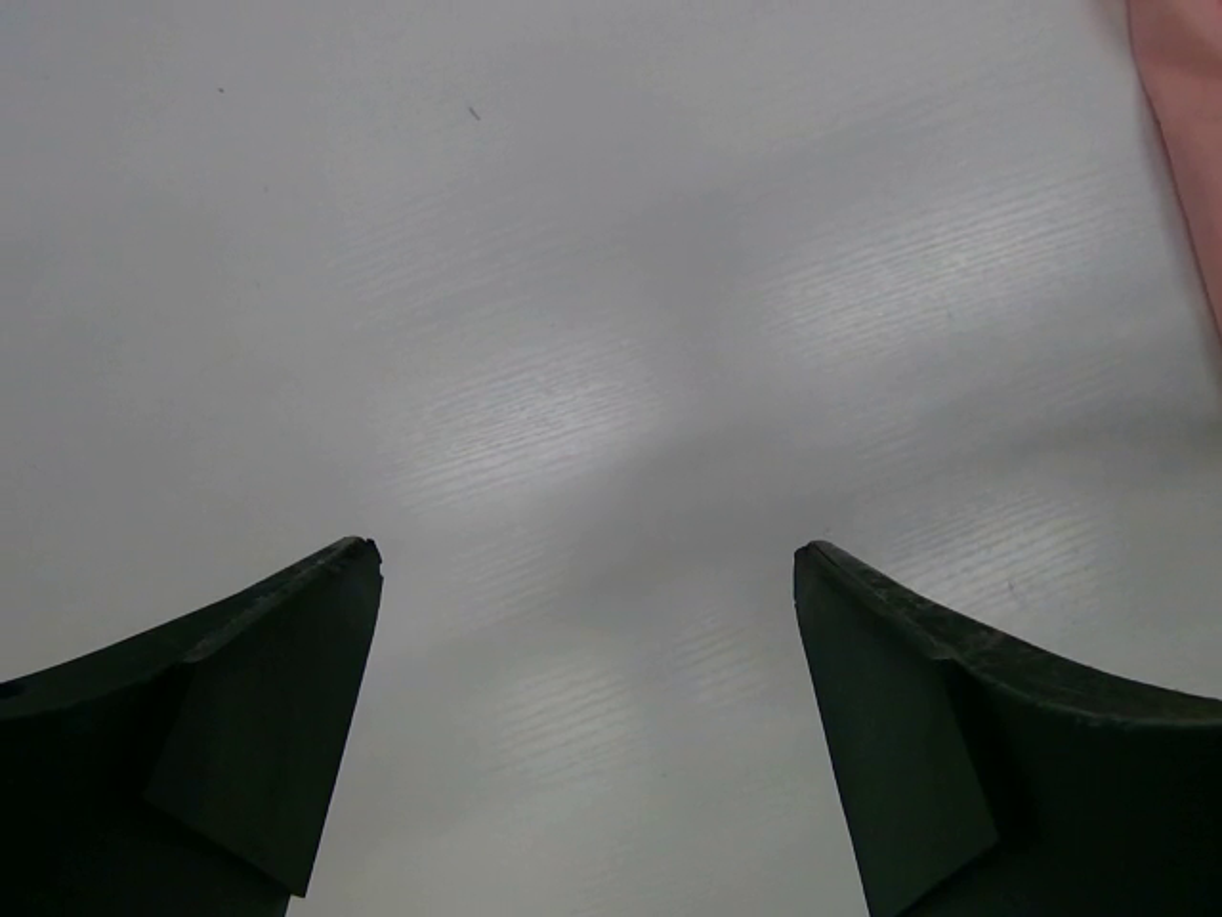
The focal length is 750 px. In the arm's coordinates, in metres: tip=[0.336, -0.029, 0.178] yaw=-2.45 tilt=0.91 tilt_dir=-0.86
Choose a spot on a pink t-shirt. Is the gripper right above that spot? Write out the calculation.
Pink t-shirt: pixel (1194, 115)
Spot straight below the gripper: (614, 514)
Error right in the picture ≈ 0.237 m
Error up in the picture ≈ 0.159 m
Picture right, in the arm's axes = (cos(yaw), sin(yaw)) = (cos(-2.45), sin(-2.45)) = (-0.770, -0.638)
Picture up, in the arm's axes = (-sin(yaw), cos(yaw)) = (0.638, -0.770)
Move = error right · picture right + error up · picture up = 0.237 · (-0.770, -0.638) + 0.159 · (0.638, -0.770) = (-0.081, -0.274) m
Target = tip + move = (0.336, -0.029) + (-0.081, -0.274) = (0.255, -0.303) m
Length of the move = √((-0.081)² + (-0.274)²) = 0.286 m
Lined up (within 0.02 m)? 0.286 ≥ 0.02, so no
